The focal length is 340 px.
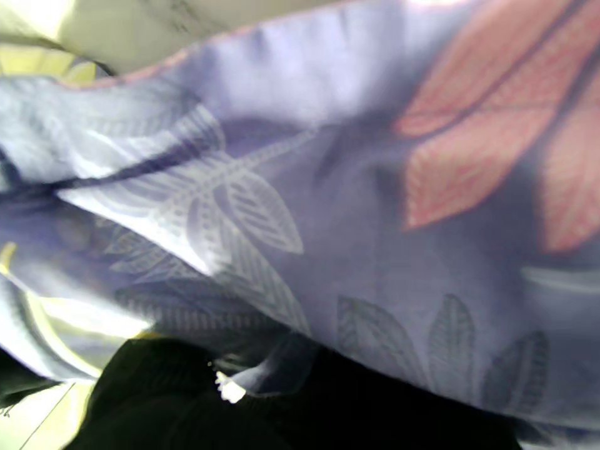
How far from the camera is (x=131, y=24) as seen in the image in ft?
0.38

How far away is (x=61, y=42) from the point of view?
14.3 cm

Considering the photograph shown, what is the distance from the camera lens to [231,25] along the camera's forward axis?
9.6cm

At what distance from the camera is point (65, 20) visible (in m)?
0.13
